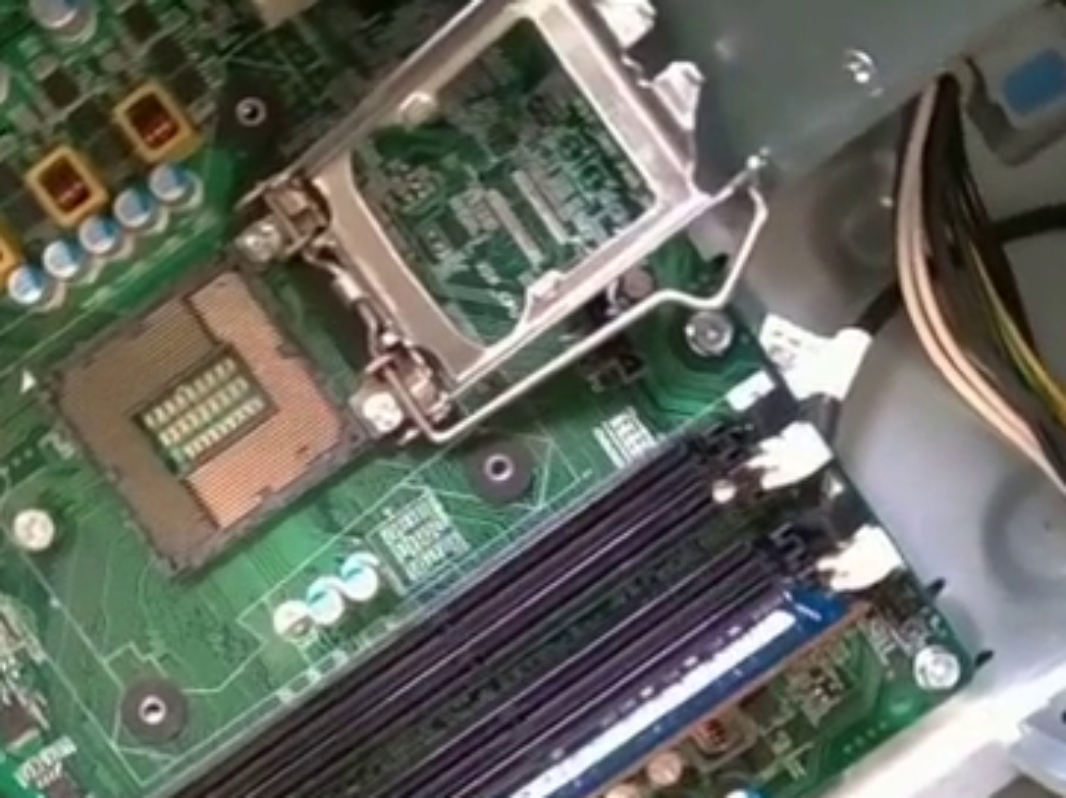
1. For my lab report, what is the width of the open processor socket?
39 mm
2. So how far away from us is the ram in this picture?
187 mm
3. the depth at the open processor socket?
202 mm
